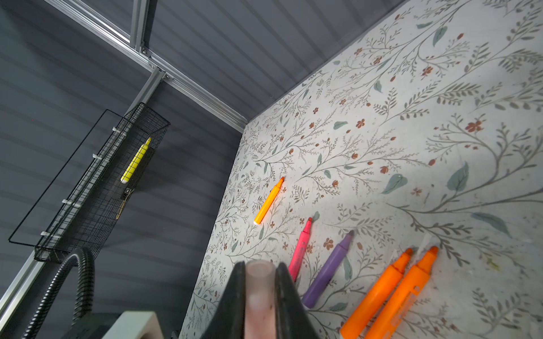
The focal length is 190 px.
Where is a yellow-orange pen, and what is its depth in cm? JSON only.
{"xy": [276, 188], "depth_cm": 43.6}
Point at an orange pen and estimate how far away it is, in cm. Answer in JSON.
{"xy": [404, 297], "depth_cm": 18.7}
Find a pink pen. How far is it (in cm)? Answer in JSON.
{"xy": [295, 265], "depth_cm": 30.7}
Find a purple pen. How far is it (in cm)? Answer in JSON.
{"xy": [338, 254], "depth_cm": 25.8}
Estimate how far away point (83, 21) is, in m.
0.590
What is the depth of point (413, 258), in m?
0.204
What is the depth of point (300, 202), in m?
0.371
